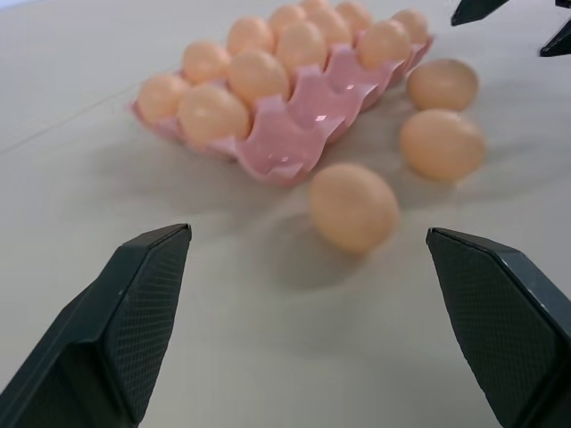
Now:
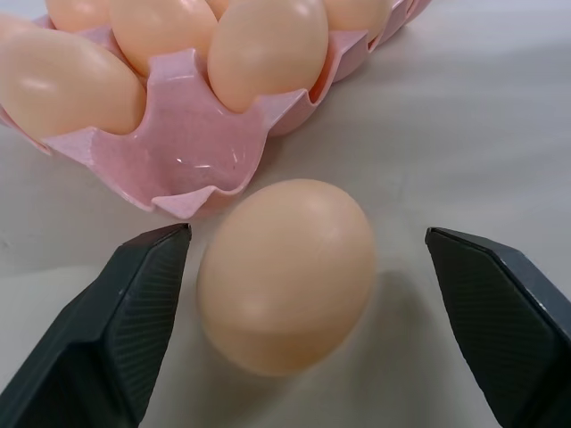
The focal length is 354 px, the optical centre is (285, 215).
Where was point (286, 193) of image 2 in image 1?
[346, 181]
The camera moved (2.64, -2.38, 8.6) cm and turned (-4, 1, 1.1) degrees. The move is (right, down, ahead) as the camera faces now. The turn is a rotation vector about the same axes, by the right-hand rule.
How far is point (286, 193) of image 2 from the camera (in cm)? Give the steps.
In image 1: (346, 181)
Lens distortion: small
Corrected for the turn = (346, 181) rotated by (4, -1, -1.1) degrees = (339, 155)
Disparity in x = 339 − 286 = 53 px
Pixels from centre = 339 − 285 = 54 px
Depth = (focal length × move right − pixels from centre × move ahead) / disparity = (354 × 2.64 − 54 × 8.6) / 53 = (934.56 − 464.4) / 53 = 470.16 / 53 = 8.9 cm
